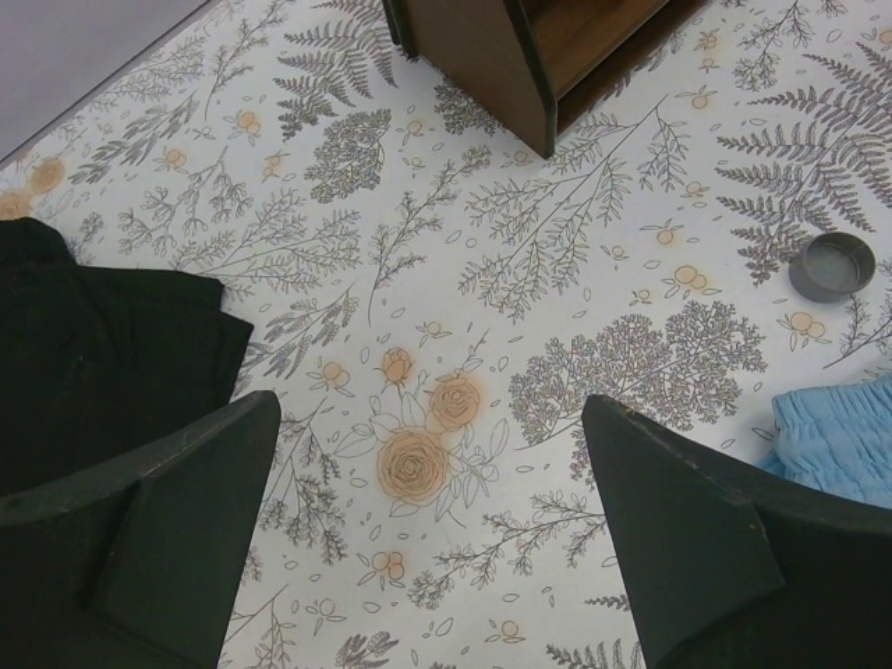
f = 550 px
Is the black cloth at pixel (84, 350) positioned less than 10 cm from the arm's fingertips? Return a boolean. -> False
